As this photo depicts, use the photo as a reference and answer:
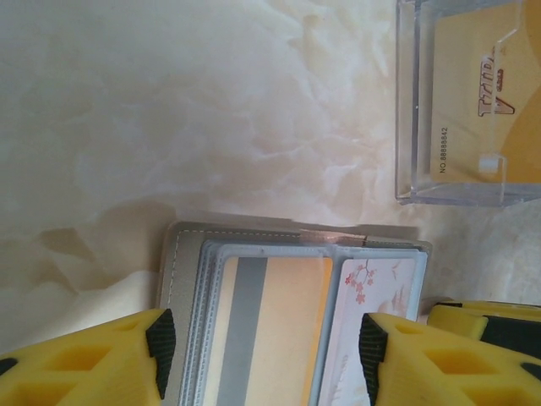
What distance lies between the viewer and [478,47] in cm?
16.4

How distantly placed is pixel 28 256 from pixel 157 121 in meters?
0.054

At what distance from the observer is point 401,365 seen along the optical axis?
2.67 inches

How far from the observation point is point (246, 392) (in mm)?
137

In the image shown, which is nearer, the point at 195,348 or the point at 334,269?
the point at 195,348

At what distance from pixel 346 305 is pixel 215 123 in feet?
0.337

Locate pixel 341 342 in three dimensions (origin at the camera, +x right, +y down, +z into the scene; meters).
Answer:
(0.037, 0.066, 0.160)

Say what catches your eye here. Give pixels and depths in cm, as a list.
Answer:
- orange credit card (283, 331): 14.1 cm
- card holder (179, 271): 11.7 cm

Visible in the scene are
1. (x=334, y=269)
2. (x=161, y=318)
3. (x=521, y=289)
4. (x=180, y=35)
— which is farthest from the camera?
(x=521, y=289)

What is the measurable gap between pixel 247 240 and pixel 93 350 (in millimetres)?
67

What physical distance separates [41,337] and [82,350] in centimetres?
3.7

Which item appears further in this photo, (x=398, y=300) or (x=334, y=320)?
(x=398, y=300)

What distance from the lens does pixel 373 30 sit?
0.157 m

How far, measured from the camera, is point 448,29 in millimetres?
172

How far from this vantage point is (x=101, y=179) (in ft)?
0.324

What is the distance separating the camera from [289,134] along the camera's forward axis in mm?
137

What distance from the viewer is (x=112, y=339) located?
7.2cm

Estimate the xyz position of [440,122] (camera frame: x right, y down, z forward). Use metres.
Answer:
(0.097, -0.046, 0.181)
